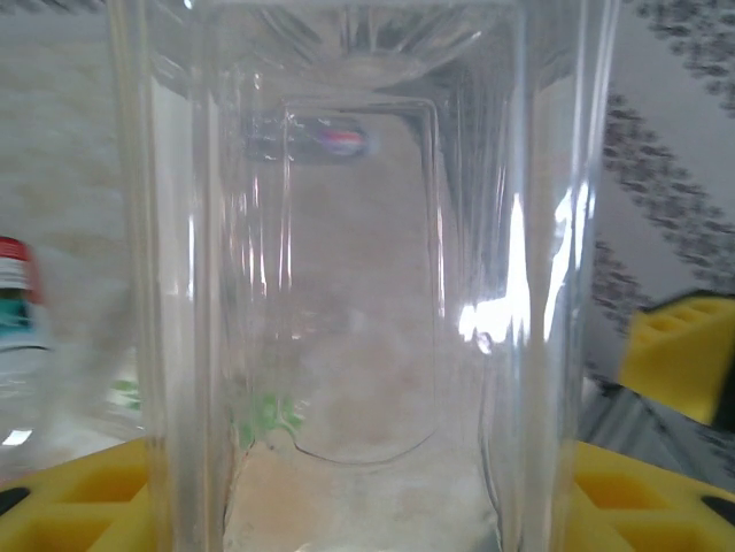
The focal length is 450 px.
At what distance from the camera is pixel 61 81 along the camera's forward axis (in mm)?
481

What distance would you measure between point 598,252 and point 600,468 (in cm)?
65.8

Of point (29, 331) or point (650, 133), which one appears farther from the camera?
point (650, 133)

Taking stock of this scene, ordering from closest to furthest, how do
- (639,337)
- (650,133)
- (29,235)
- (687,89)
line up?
(639,337)
(29,235)
(687,89)
(650,133)

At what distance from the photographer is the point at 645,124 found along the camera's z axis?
55.3 centimetres

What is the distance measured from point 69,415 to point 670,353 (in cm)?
40.0

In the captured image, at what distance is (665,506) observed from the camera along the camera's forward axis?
0.06 m

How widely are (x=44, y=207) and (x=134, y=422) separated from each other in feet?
0.71

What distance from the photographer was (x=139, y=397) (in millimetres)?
375

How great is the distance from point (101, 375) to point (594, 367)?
0.69 metres

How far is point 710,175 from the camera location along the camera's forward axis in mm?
525

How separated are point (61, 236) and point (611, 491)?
18.36 inches

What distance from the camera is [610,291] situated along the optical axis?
65.8 centimetres

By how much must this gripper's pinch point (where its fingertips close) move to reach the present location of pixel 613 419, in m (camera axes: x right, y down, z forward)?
(0.361, 0.164, 0.543)

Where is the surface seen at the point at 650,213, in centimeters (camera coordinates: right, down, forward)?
(38.0, -8.7, 58.5)

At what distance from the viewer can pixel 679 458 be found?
657 mm

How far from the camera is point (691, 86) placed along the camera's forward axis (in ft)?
1.67

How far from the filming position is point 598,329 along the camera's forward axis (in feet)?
2.27

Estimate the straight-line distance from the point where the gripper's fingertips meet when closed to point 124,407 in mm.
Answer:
344

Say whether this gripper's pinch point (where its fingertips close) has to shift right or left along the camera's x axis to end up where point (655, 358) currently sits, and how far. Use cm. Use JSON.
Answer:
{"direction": "right", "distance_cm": 12.2}

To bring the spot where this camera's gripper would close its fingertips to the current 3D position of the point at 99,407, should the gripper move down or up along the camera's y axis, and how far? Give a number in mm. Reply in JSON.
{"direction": "down", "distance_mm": 69}

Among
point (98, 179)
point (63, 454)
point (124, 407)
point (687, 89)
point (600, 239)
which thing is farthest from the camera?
point (600, 239)

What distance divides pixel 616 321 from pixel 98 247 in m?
0.68

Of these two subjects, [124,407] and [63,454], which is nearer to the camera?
[63,454]

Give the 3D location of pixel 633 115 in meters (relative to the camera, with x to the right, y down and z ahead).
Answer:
(0.341, -0.205, 0.558)

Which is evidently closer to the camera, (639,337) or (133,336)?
(639,337)

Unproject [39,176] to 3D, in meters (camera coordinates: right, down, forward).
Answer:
(-0.304, -0.098, 0.425)
